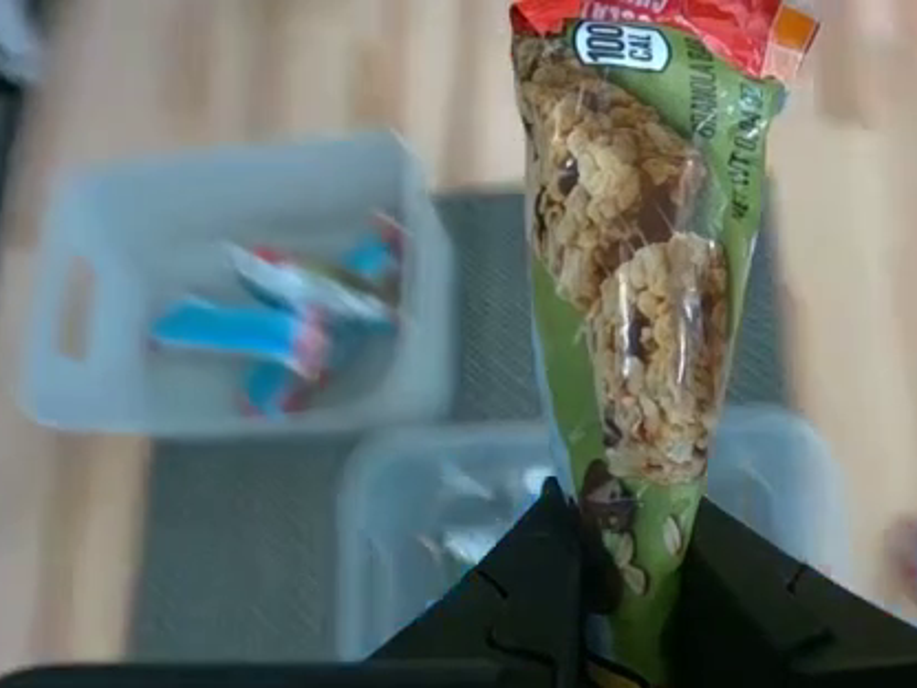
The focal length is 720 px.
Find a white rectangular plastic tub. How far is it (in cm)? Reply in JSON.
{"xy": [142, 219], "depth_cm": 39.1}
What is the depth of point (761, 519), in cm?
34.4
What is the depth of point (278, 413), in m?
0.378
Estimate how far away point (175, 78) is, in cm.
47.5
